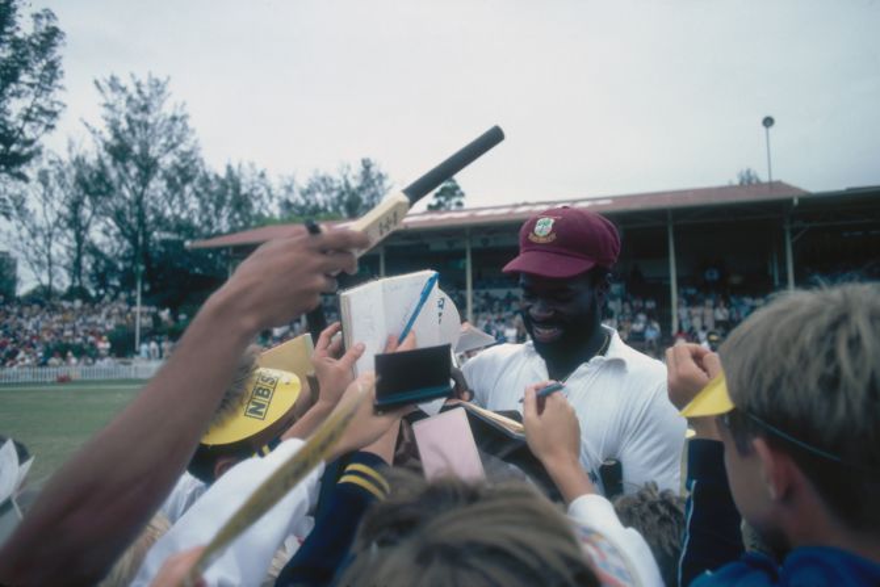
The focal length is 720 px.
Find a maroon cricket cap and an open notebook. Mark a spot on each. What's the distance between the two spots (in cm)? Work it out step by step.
Maroon cricket cap: pixel (565, 243), depth ≈ 159.7 cm
Open notebook: pixel (394, 314), depth ≈ 113.2 cm
Gap across the image ≈ 37.8 cm
Depth gap = 159.7 − 113.2 = 46.5 cm
Distance = √(gap across the image² + depth gap²) = √(37.8² + 46.5²) = 59.9 cm
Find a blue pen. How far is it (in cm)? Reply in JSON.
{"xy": [419, 306], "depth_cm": 116.2}
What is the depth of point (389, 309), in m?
1.123
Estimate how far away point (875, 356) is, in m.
0.866
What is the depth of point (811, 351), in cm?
89.7
